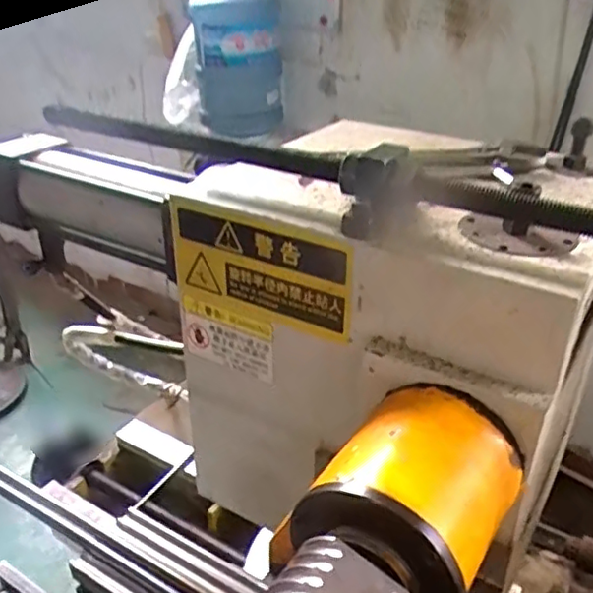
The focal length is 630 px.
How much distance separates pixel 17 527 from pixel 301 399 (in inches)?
57.86

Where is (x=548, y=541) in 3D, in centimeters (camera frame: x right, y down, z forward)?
(58.8, 57.2, 147.1)

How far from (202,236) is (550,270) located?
347 mm

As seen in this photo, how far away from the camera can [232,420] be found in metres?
0.722

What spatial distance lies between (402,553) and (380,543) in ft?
0.053

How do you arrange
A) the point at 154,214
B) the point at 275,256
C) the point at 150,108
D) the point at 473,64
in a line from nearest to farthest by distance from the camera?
the point at 275,256, the point at 154,214, the point at 473,64, the point at 150,108

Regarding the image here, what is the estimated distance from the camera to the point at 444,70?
1.578m

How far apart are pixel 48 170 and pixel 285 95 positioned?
1005 mm

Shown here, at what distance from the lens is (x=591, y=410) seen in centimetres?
177.5

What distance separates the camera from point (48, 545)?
5.704 feet

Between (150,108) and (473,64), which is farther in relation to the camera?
(150,108)

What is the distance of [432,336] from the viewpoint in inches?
20.41

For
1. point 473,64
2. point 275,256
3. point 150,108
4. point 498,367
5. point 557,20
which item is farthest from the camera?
point 150,108

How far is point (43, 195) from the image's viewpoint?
2.523 ft

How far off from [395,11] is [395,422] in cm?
132.2

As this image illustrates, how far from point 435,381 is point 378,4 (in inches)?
50.88

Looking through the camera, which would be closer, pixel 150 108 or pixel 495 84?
pixel 495 84

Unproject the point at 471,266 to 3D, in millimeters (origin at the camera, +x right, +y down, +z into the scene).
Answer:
(132, -22, 476)

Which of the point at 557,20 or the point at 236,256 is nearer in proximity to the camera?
the point at 236,256

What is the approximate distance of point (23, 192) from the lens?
80.3 cm

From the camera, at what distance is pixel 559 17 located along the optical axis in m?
1.374

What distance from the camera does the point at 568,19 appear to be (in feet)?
4.467

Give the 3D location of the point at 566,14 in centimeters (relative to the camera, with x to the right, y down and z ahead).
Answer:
(58.2, -60.7, 135.9)
